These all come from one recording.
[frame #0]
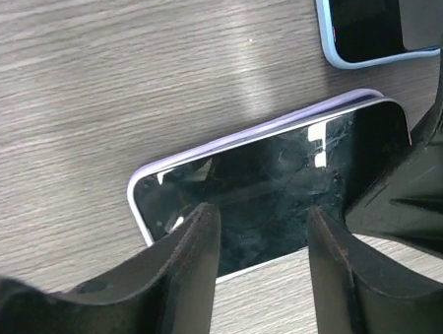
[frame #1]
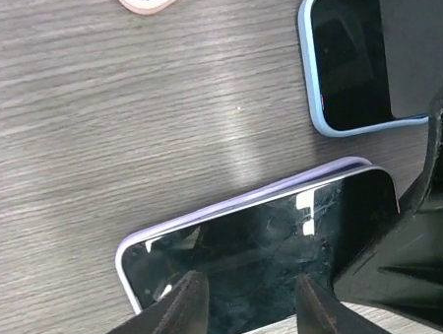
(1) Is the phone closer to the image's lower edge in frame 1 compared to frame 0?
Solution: yes
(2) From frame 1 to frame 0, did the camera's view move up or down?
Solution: down
